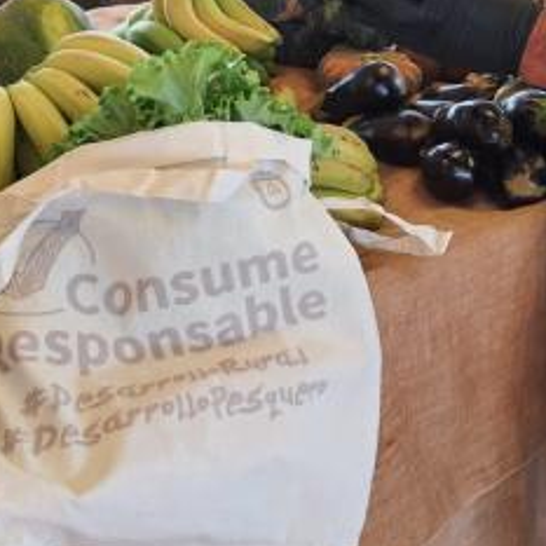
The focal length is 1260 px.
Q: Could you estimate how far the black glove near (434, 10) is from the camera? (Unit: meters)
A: 1.483
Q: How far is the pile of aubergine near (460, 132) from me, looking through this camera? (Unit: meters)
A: 1.624
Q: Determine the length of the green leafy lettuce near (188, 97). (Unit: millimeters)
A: 260
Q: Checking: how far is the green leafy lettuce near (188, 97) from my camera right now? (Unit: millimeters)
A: 1351
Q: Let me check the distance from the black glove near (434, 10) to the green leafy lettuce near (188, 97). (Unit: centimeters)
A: 32.2
